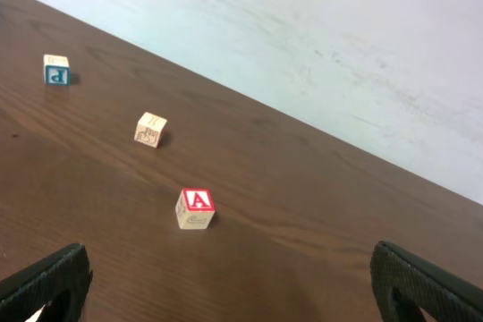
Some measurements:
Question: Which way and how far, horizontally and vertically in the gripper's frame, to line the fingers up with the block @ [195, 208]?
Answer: Move the gripper 30 millimetres left and 90 millimetres down.

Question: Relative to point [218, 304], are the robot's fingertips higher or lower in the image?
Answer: In the image, the robot's fingertips appear higher than point [218, 304].

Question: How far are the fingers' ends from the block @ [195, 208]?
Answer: My estimate: 192 millimetres.

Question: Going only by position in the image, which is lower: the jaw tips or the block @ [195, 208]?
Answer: The jaw tips are lower in the image.

